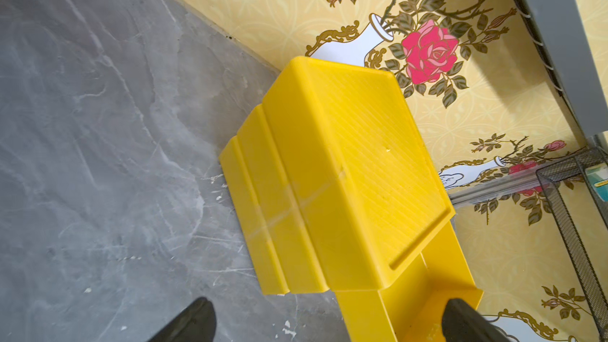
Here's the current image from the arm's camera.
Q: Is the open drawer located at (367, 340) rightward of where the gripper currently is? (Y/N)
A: Y
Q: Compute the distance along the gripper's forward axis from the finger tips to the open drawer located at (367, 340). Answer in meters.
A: 0.072
